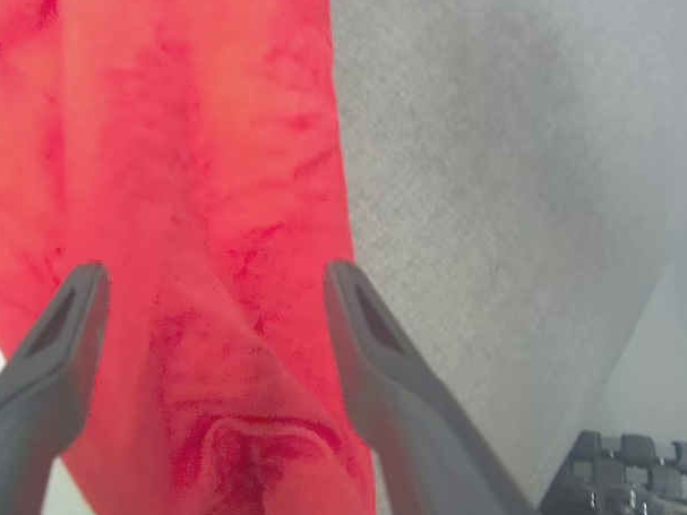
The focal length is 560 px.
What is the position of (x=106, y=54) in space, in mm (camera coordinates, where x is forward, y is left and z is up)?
(164, 75, 66)

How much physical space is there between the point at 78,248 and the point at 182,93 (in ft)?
0.214

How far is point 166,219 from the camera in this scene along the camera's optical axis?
0.519 feet

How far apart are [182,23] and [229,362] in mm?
118

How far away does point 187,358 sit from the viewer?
148mm

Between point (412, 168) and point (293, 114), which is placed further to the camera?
point (412, 168)

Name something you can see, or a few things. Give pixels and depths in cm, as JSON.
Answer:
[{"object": "garment", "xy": [149, 77], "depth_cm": 17.0}]

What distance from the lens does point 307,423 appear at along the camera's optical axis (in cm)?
15.4

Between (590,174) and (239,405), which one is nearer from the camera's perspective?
(239,405)

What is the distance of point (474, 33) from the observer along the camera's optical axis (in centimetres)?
27.0

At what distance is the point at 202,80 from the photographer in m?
0.182

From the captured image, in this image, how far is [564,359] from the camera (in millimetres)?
226

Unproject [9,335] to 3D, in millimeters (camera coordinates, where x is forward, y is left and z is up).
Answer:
(133, 88, -21)

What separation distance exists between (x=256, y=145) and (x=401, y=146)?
0.223ft

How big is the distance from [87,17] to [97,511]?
14.9 centimetres

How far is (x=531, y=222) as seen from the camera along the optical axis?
0.246 meters

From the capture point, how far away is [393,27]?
247 millimetres
